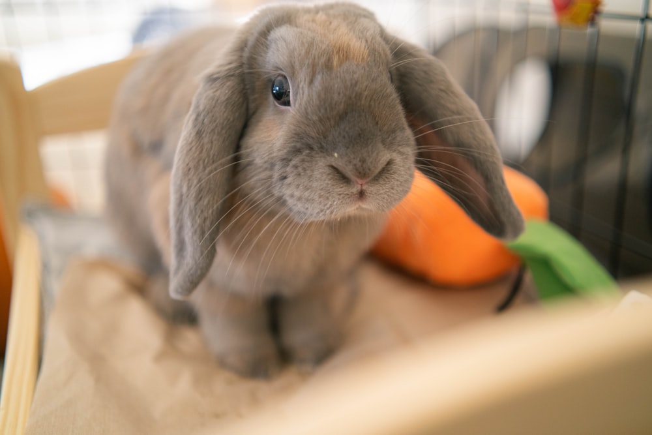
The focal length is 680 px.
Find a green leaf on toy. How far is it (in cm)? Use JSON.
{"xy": [560, 263], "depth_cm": 38.4}
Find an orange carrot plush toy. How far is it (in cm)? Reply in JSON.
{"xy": [452, 235], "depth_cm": 42.1}
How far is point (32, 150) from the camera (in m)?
0.51
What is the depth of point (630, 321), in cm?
19.3
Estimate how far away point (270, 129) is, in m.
0.30
